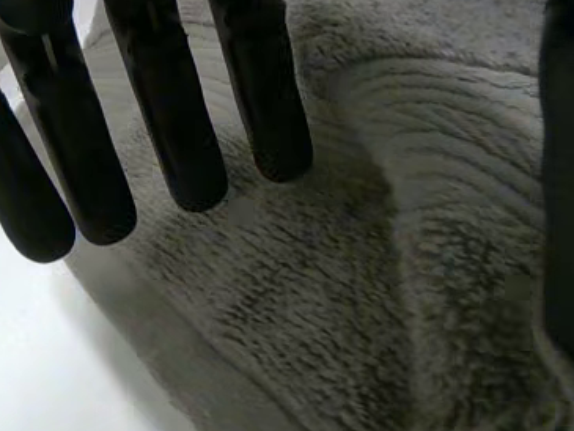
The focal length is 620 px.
Q1. how far away is the point at (73, 345) from the camera in this shot
Use a full sentence.
A1. Measured from the camera, the point at (73, 345) is 186 millimeters away.

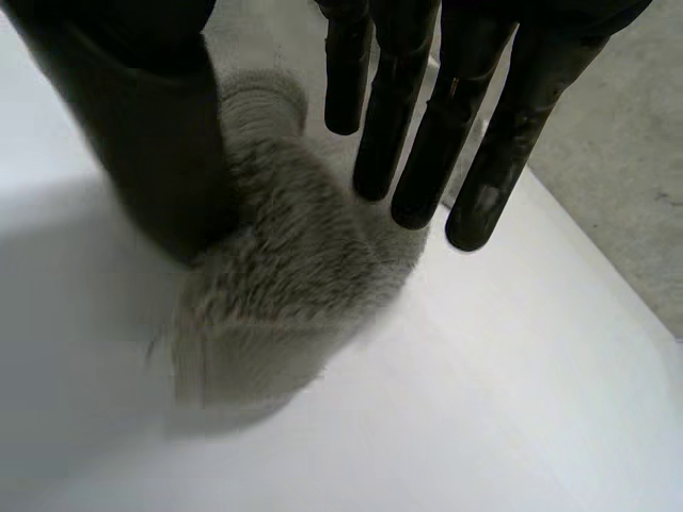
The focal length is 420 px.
Q2. how far away is the point at (666, 116) from the camera in this shot
Use a full sentence.
A2. Measured from the camera, the point at (666, 116) is 560 millimeters away.

